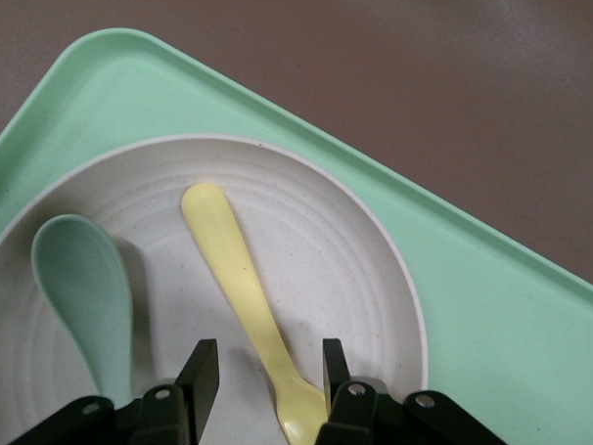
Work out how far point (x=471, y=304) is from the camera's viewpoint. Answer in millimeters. Approximately 200 millimeters.
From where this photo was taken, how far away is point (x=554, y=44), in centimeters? About 23.3 centimeters.
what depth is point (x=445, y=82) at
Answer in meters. Approximately 0.223 meters.
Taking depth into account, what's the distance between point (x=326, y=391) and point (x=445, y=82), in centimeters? Looks like 18.3 centimeters.
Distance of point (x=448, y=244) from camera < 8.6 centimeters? no
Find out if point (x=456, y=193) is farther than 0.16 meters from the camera yes
